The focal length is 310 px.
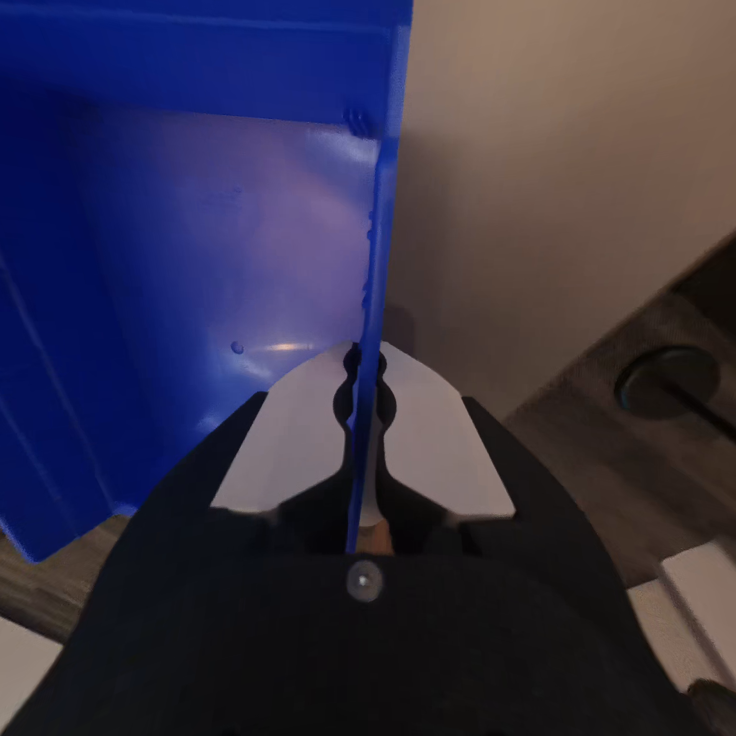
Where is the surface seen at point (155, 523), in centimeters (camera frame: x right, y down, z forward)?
(-4.1, 3.0, 6.0)

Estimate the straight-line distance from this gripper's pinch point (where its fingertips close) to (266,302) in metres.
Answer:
0.09

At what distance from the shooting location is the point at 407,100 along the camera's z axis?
0.471ft

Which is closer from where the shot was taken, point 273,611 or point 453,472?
point 273,611

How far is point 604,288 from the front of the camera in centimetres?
16.4

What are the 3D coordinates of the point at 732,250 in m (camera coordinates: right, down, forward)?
(0.222, -0.071, 0.188)

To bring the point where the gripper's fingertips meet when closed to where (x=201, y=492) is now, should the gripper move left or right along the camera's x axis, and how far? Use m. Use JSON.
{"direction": "left", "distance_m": 0.035}

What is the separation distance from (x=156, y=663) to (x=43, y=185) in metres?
0.24

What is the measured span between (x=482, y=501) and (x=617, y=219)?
0.16 m

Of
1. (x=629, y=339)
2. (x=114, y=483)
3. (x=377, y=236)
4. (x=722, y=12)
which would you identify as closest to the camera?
(x=377, y=236)

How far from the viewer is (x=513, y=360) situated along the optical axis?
0.19 metres

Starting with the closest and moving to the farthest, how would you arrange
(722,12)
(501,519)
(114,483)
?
(501,519) → (722,12) → (114,483)

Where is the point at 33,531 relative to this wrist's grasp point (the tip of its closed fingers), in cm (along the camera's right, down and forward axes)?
(-20.7, 11.1, 4.8)

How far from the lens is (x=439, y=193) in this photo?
0.519 feet

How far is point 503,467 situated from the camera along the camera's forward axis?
73 millimetres

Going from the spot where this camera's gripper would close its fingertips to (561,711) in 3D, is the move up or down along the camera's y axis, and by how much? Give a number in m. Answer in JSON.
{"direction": "down", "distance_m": 0.052}

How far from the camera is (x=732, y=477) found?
1.02m

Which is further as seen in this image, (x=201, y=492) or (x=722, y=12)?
(x=722, y=12)

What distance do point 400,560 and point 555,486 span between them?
0.04 metres

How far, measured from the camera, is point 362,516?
0.926 ft

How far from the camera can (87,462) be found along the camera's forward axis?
21.1 centimetres

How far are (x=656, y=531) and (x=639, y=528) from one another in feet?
0.18

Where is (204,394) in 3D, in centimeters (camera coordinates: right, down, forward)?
(-13.0, 2.1, 24.5)

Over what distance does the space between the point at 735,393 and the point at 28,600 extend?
488.9cm

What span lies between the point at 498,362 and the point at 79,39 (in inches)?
9.02

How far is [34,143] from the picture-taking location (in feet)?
0.53
